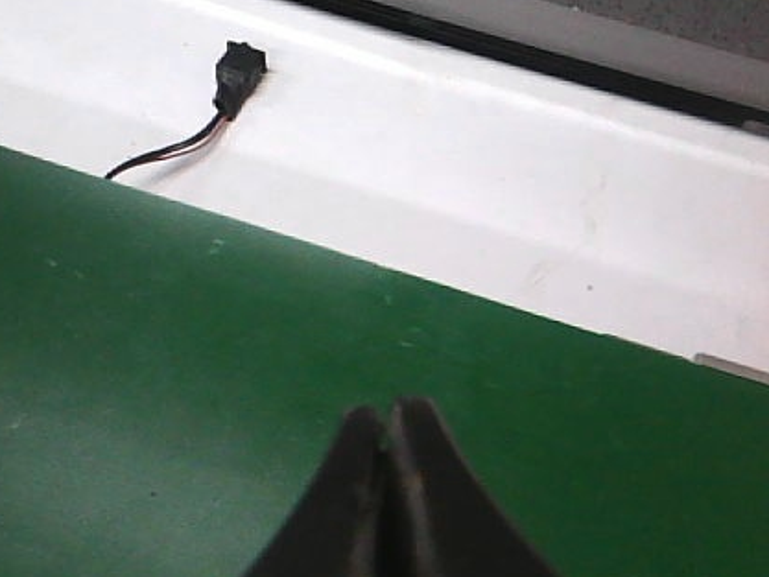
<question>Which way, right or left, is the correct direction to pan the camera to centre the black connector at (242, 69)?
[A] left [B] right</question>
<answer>A</answer>
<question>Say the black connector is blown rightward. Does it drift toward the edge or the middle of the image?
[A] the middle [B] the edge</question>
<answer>A</answer>
